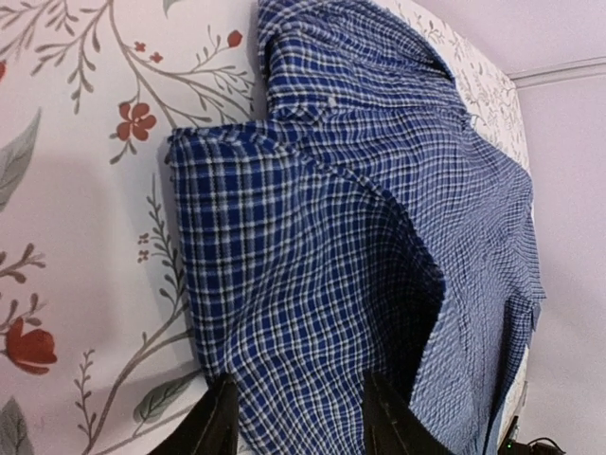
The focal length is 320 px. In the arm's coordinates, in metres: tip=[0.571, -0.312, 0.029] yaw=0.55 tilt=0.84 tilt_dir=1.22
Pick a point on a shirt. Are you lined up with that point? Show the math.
Shirt: pixel (322, 284)
Where the gripper would land if lowered vertically: (263, 367)
Error right in the image ≈ 0.025 m
Error up in the image ≈ 0.029 m
Image right, in the arm's axes = (cos(yaw), sin(yaw)) = (cos(0.55), sin(0.55)) = (0.853, 0.523)
Image up, in the arm's axes = (-sin(yaw), cos(yaw)) = (-0.523, 0.853)
Move = error right · image right + error up · image up = 0.025 · (0.853, 0.523) + 0.029 · (-0.523, 0.853) = (0.006, 0.038) m
New position = tip + move = (0.571, -0.312) + (0.006, 0.038) = (0.577, -0.274) m
Length of the move = √(0.006² + 0.038²) = 0.038 m
Lined up (within 0.02 m)? 0.038 ≥ 0.02, so no
